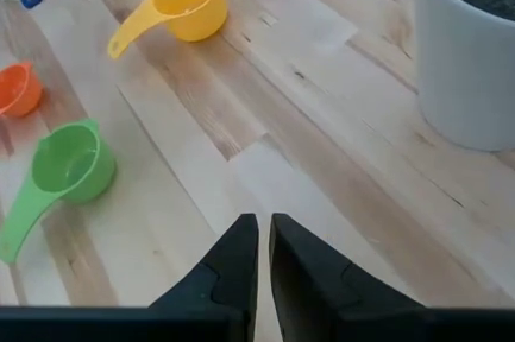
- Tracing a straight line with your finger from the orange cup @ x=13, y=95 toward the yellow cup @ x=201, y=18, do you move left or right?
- right
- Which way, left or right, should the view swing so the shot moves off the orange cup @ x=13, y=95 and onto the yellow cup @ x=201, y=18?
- right
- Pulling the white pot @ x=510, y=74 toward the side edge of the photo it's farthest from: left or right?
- left
